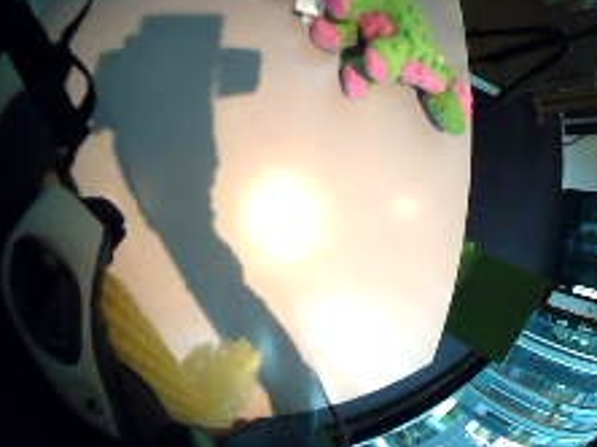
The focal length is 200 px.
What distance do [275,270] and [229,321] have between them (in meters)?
0.081

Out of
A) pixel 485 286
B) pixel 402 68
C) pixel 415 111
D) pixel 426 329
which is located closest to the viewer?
pixel 402 68

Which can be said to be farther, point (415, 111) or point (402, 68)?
point (415, 111)

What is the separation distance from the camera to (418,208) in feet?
0.784

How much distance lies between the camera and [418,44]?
0.412ft

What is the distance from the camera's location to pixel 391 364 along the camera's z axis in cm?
31.2

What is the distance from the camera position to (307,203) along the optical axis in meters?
0.207

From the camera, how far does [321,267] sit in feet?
0.746

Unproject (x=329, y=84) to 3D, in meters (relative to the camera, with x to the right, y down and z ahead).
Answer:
(0.027, -0.145, 0.180)

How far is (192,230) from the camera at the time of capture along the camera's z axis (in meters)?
0.187

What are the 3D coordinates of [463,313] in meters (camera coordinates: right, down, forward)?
(0.666, 0.424, 0.654)

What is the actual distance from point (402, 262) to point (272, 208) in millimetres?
185

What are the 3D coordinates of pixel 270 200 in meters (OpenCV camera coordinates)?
(-0.028, -0.022, 0.199)

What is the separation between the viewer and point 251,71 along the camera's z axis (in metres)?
0.163

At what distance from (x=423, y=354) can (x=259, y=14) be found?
1.978 ft

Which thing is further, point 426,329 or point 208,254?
point 426,329

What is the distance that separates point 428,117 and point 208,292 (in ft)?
1.116

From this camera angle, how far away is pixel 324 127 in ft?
0.628

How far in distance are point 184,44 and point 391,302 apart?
0.399m

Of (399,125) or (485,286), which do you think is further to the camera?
(485,286)

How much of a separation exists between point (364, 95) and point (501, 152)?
2.004 meters

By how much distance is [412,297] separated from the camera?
0.276 m

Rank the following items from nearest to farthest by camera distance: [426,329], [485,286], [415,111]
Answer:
[415,111], [426,329], [485,286]
